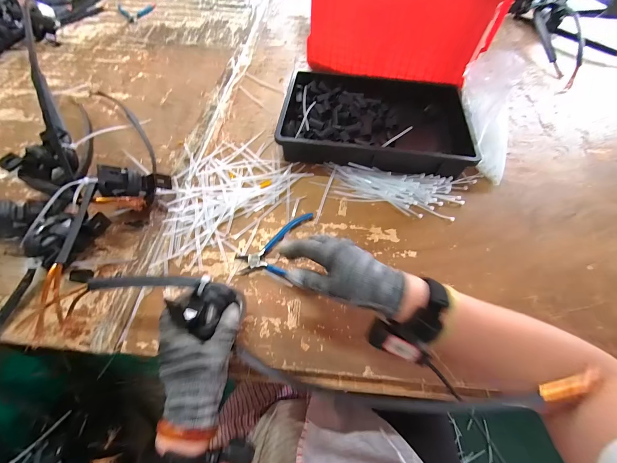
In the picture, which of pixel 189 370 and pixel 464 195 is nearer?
pixel 189 370

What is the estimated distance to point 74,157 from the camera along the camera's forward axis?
480 mm

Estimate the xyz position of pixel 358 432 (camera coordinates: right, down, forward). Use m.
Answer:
(0.080, 0.321, 0.438)

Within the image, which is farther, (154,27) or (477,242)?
(154,27)

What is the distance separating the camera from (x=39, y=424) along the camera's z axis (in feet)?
2.228

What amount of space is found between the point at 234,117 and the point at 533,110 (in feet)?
2.332

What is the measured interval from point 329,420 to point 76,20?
1261 millimetres

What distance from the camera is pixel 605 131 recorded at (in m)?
0.621

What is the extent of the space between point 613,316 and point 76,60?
1247 mm

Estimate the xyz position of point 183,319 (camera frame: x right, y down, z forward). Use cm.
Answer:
(-13.7, 9.7, 30.0)

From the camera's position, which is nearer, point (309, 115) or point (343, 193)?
point (343, 193)

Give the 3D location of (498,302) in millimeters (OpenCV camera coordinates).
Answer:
(284, 106, 411)

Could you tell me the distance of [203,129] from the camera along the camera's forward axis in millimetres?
585

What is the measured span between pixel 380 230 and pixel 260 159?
26.9 centimetres

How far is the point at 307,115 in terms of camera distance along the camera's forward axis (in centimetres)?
56.5

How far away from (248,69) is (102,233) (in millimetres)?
538

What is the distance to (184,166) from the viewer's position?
527 millimetres

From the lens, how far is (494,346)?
28.3 cm

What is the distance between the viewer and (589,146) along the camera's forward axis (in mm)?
596

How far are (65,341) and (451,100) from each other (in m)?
0.808

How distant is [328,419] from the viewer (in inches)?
18.20

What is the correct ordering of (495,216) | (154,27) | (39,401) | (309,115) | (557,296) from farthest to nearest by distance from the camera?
(154,27) > (39,401) > (309,115) > (495,216) > (557,296)

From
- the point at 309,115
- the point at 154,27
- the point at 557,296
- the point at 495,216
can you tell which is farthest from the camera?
the point at 154,27
